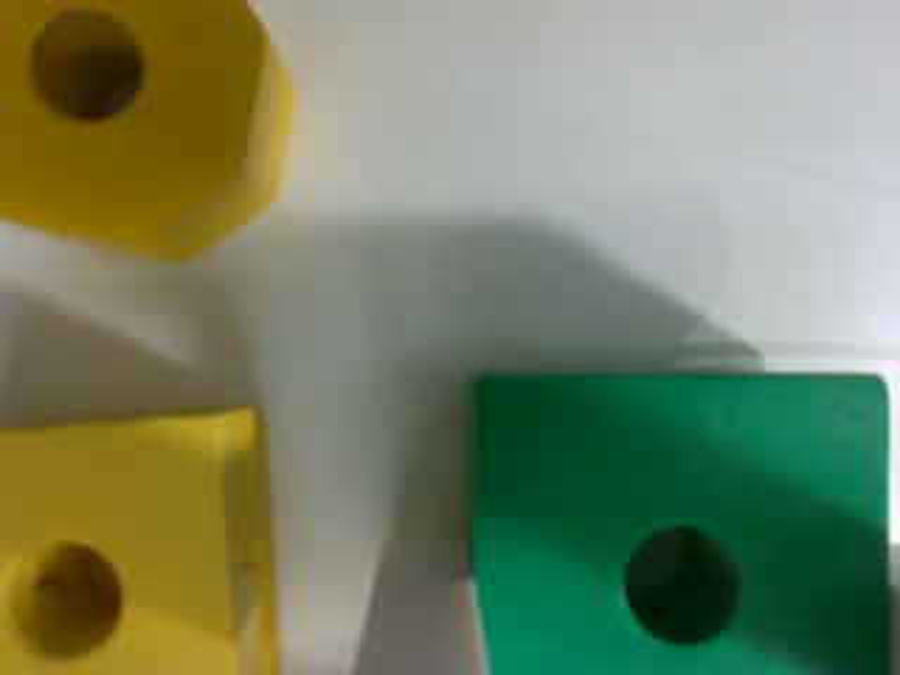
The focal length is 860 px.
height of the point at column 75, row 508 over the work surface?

Its height is 3 cm.

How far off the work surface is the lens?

The camera is at 16 cm.

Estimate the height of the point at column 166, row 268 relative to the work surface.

Its height is 0 cm.

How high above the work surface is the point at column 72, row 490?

Its height is 3 cm.

